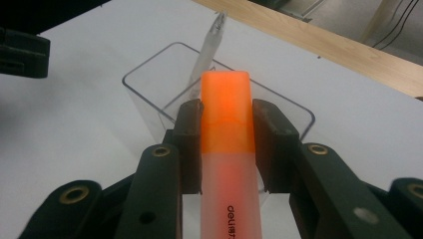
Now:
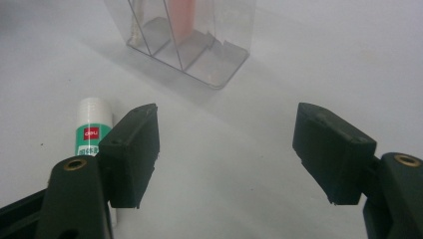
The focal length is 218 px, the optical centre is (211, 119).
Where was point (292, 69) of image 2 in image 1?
hidden
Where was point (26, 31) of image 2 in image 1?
[65, 113]
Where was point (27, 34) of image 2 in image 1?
[66, 117]
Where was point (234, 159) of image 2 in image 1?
out of view
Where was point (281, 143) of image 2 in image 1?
out of view
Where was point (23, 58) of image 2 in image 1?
[59, 146]
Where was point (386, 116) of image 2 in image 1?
out of view
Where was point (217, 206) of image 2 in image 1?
out of view
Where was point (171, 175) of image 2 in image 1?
out of view
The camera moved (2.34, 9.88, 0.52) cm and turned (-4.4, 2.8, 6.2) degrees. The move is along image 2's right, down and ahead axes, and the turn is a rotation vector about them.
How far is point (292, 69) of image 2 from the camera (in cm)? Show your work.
In image 1: hidden, so can't triangulate
Estimated depth ≈ 20.6 cm
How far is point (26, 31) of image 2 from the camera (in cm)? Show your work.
In image 1: (65, 113)
Lens distortion: small
Corrected for the turn = (65, 113) rotated by (4.4, -2.8, -6.2) degrees = (48, 113)
Disparity in y = 113 − 31 = 82 px
Pixels from centre = 113 − 119 = -6 px
Depth = (focal length × move down − pixels from centre × move ahead) ÷ disparity = (218 × 9.88 − (-6) × 0.52) ÷ 82 = (2153.84 − (-3.12)) ÷ 82 = 2156.96 ÷ 82 = 26.3 cm
